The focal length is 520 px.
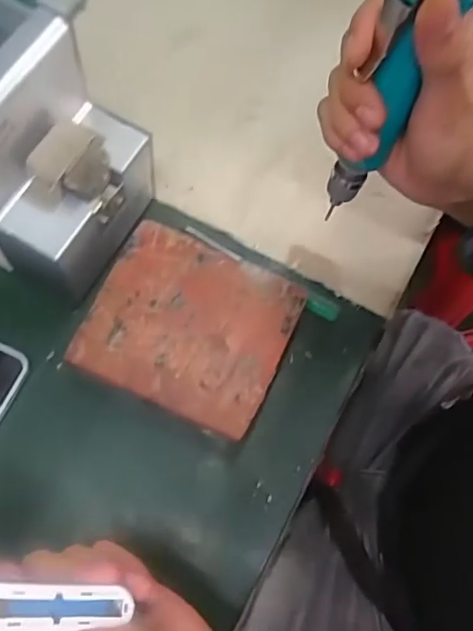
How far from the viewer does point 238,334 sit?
1.280 feet

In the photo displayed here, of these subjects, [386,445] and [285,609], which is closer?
[285,609]

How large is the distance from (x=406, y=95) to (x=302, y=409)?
0.742 ft

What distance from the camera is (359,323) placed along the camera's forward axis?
44.4 centimetres

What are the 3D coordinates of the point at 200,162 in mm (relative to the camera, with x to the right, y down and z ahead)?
(-34, -132, 492)

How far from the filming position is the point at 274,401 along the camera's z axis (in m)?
0.417

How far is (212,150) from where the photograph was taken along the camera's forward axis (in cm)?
49.7

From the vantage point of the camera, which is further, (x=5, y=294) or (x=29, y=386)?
(x=5, y=294)

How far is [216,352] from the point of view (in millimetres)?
381

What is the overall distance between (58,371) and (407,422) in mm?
359

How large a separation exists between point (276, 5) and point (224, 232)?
0.403 metres

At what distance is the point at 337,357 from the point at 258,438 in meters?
0.097

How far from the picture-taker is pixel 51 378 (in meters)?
0.398

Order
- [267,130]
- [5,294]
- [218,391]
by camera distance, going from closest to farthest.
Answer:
[218,391] < [5,294] < [267,130]

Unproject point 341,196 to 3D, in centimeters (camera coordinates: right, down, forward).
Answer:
(7.1, -7.8, 37.7)

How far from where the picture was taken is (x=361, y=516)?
0.516 metres

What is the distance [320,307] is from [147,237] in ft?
0.486

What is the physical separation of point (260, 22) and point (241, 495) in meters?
0.611

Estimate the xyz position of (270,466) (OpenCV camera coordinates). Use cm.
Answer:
(2.5, 11.8, 38.9)

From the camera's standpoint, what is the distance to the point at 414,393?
57.0 centimetres

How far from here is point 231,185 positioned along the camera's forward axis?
0.487 m

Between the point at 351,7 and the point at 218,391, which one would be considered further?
the point at 351,7

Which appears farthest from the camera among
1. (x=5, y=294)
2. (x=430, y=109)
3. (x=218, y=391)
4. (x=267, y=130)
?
(x=267, y=130)
